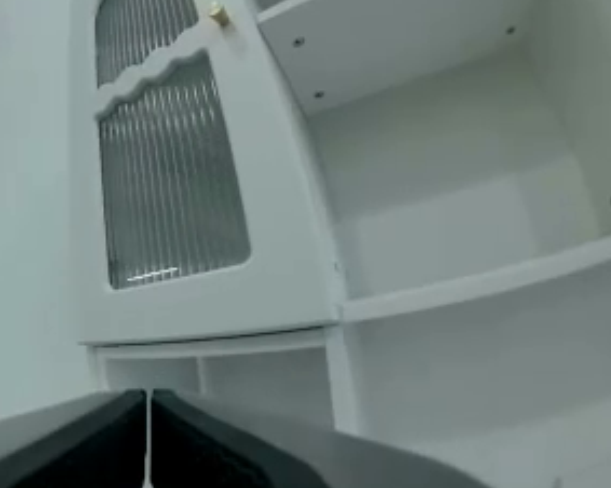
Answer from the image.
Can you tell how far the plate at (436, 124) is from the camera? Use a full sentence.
I'd need a view that shows the plate, and this one doesn't.
Tell me the distance between pixel (389, 407) and pixel (5, 376). Tell me briefly.
Close to 103.1 centimeters.
